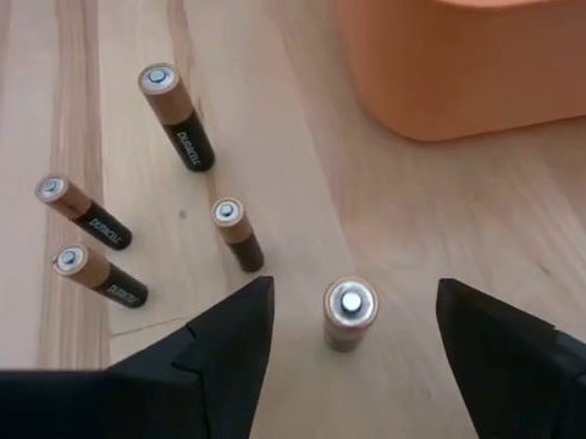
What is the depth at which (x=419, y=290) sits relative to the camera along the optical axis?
14.1 centimetres

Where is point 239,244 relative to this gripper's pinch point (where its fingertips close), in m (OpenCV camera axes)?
(-0.035, -0.011, 0.019)

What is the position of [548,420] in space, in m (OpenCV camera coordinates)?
(0.041, 0.032, 0.060)

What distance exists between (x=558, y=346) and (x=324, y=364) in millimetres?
83

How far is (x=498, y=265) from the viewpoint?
0.467ft

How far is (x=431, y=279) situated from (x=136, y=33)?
0.192 meters

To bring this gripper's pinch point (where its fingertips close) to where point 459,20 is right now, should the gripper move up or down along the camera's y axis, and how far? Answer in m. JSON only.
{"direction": "up", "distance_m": 0.069}

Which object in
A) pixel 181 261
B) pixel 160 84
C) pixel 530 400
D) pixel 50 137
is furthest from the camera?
pixel 50 137

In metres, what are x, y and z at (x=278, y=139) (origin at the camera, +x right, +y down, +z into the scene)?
(-0.006, -0.035, 0.175)

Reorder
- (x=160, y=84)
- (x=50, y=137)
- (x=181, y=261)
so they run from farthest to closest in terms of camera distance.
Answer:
(x=50, y=137) → (x=181, y=261) → (x=160, y=84)

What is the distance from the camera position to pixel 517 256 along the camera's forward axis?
0.143 metres

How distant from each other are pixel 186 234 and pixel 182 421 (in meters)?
0.113

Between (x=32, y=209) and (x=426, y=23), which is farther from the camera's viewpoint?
(x=32, y=209)

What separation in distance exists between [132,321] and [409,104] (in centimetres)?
12.8

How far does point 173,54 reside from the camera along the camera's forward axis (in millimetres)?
203

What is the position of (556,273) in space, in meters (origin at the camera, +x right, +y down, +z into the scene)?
(0.097, 0.020, 0.139)

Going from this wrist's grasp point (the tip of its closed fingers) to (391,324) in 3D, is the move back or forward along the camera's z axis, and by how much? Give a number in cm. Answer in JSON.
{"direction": "forward", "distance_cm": 2.9}

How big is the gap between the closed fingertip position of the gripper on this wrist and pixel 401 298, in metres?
0.040

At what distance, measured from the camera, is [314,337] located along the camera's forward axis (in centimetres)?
13.8

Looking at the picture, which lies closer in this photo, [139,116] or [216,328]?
[216,328]

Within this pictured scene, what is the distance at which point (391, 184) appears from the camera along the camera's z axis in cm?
16.1

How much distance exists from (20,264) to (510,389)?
173 millimetres

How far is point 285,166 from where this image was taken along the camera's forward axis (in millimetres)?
169

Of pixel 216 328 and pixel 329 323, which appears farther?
pixel 329 323

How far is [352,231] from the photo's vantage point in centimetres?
15.3

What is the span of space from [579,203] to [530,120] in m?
0.039

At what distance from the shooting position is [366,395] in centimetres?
12.8
